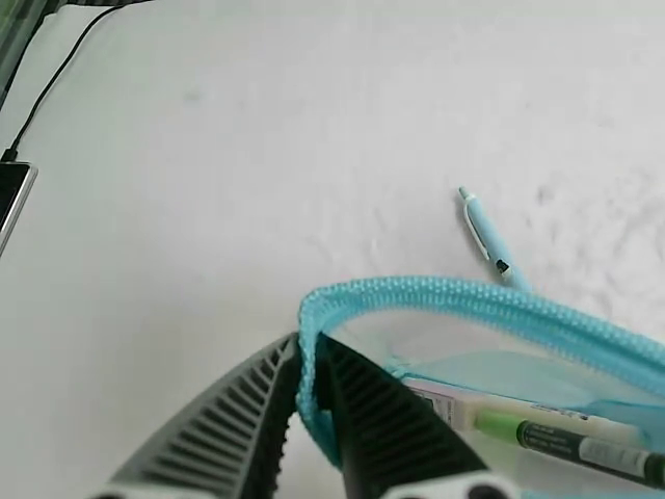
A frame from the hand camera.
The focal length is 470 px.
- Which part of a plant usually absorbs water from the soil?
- The roots
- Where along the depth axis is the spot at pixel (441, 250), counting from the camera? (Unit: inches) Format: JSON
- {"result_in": 11.1}
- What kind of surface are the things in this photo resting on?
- They are resting on a plain, whitish surface.
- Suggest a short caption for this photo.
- Gripper holding a blue-edged pouch
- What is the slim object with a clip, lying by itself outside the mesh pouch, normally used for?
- Writing or drawing
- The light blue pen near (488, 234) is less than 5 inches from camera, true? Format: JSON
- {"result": false}
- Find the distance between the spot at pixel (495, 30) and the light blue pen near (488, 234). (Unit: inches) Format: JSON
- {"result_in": 5.2}
